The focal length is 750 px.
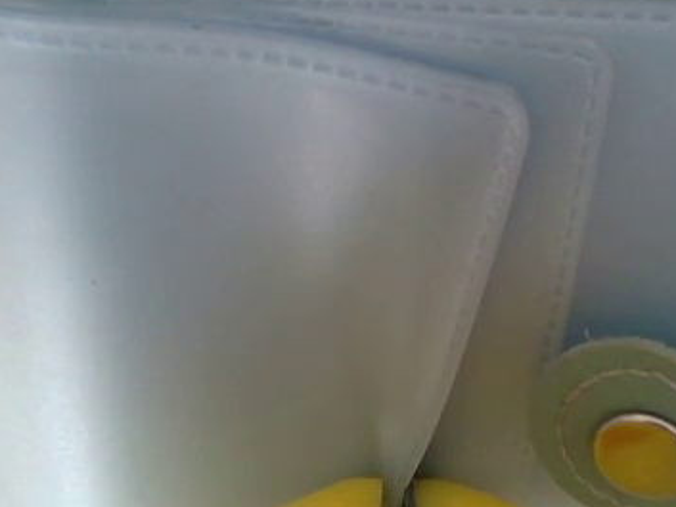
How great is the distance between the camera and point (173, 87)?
69mm

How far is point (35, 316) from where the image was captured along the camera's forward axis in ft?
0.29

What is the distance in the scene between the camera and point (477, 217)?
0.07 m

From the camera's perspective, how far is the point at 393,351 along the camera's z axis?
78mm

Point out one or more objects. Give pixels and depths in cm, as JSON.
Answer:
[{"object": "tab clasp", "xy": [648, 456], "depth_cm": 6.8}]

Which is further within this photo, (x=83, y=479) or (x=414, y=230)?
(x=83, y=479)

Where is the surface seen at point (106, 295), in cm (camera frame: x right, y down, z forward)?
(-2.5, 0.4, 8.2)

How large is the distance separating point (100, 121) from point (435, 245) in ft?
0.11

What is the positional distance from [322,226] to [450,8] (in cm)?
2.3

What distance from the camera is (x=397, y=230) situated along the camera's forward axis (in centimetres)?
7.2

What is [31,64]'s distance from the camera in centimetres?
7.2

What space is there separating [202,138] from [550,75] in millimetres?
32

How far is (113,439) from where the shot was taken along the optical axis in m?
0.09

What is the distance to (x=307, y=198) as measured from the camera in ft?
0.23

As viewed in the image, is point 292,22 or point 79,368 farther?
point 79,368

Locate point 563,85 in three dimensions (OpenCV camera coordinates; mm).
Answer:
(20, -15, 64)
